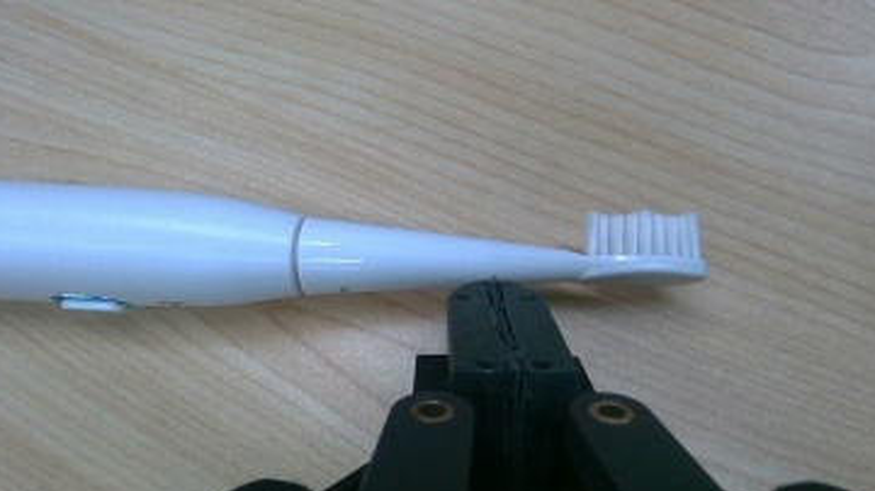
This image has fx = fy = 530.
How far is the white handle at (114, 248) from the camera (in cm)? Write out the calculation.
True size ~ 2.5 cm
Endpoints: (111, 307), (118, 188)
Size in pixels = sqrt((118 - 111)**2 + (307 - 188)**2) = 119 px
Depth = focal length * true size / size in pixels = 530 * 2.5 / 119 = 11.1 cm
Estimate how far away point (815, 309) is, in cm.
11.7
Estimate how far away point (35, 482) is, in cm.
10.6
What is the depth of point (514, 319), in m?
0.086
